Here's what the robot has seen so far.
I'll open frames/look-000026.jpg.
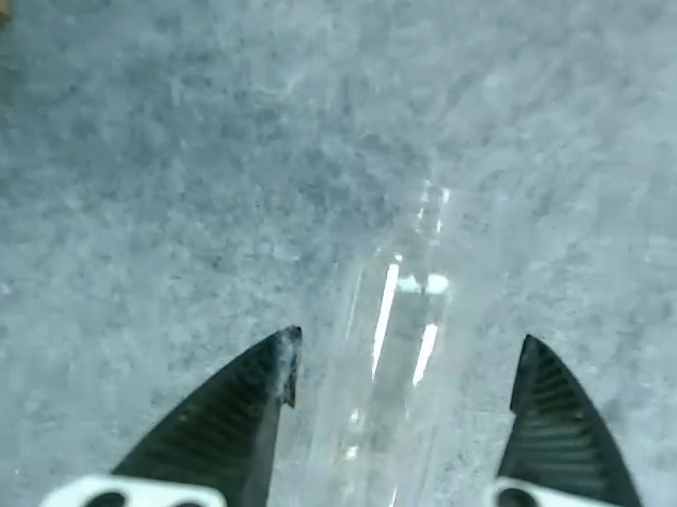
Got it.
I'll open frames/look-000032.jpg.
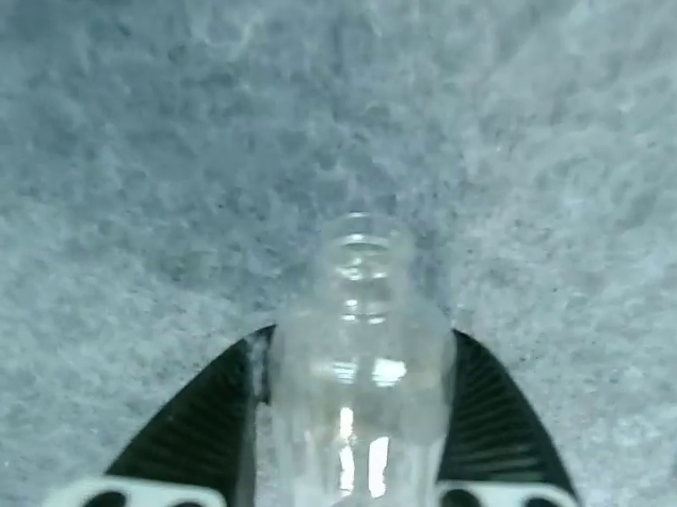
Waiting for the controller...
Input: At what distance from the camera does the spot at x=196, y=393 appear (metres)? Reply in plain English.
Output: The camera is 0.096 m from the spot at x=196, y=393.
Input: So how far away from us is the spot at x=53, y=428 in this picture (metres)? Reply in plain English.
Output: Its depth is about 0.162 m.
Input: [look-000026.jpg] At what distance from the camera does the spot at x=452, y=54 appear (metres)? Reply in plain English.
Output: It's roughly 0.148 m from the lens.
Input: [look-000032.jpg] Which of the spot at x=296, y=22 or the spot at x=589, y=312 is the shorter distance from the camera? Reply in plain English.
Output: It looks like the spot at x=296, y=22 is nearer.
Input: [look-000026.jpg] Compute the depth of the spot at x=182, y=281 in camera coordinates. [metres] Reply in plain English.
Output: About 0.165 m.
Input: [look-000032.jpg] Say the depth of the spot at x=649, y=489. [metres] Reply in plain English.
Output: 0.149 m or so.
